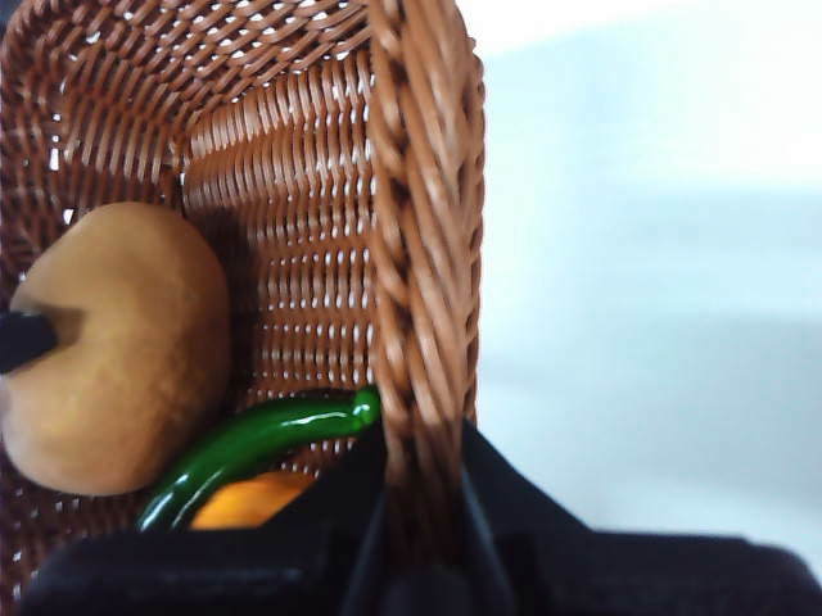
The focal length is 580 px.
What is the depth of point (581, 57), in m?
0.288
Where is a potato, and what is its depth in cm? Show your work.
Pixel: (116, 347)
Opposite edges: (111, 494), (121, 203)
Size in the image = sqrt((121 - 111)^2 + (494 - 203)^2) = 291 px
Actual size: about 9.5 cm
Depth = focal length * actual size / size in the image = 580 * 9.5 / 291 = 18.9 cm
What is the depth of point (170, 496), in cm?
18.2
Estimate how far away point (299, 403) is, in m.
0.182
